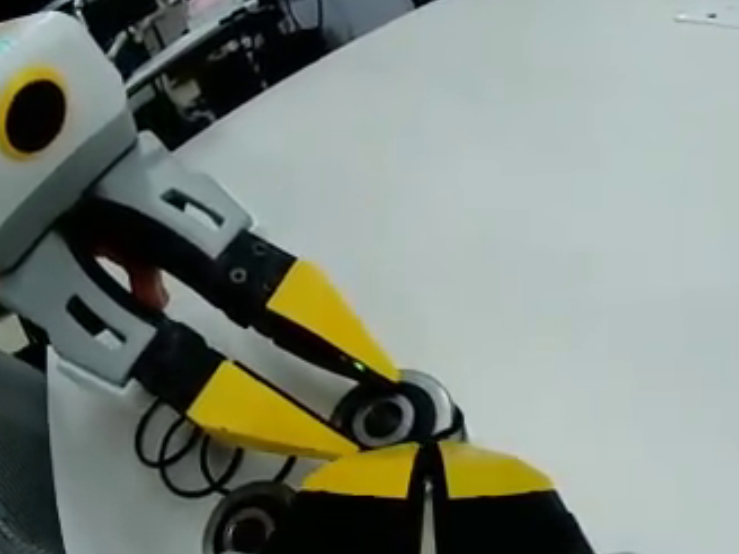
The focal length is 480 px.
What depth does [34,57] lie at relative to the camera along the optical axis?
0.083 m

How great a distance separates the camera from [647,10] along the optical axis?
0.351m

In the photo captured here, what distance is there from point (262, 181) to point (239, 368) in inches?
10.09

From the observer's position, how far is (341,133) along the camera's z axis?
0.374 m

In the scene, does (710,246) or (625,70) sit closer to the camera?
(710,246)

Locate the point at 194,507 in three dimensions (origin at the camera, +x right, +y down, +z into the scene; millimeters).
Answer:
(-69, 91, 163)

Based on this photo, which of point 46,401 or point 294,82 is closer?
point 46,401

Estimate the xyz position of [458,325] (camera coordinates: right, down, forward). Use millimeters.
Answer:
(34, 19, 181)

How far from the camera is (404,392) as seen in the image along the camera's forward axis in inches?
5.59

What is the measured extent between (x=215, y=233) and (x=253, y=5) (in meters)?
0.631

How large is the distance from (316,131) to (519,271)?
0.267 metres

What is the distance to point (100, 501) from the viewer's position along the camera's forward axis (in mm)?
180

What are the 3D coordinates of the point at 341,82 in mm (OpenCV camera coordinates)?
(-34, -212, 493)

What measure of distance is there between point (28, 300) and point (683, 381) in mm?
198

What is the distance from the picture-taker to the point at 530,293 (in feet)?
0.580

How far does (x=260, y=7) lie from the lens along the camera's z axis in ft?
2.134

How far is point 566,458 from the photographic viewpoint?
0.410 feet

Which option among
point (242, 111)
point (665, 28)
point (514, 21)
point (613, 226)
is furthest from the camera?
point (242, 111)

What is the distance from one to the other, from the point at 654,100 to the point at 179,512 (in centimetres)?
32.6

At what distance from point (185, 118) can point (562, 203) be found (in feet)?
13.331

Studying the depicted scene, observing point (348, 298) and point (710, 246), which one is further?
point (348, 298)

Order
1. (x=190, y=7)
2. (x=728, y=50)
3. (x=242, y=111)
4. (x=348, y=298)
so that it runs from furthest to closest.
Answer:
(x=190, y=7)
(x=242, y=111)
(x=728, y=50)
(x=348, y=298)

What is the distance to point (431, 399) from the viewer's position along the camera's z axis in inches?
5.39
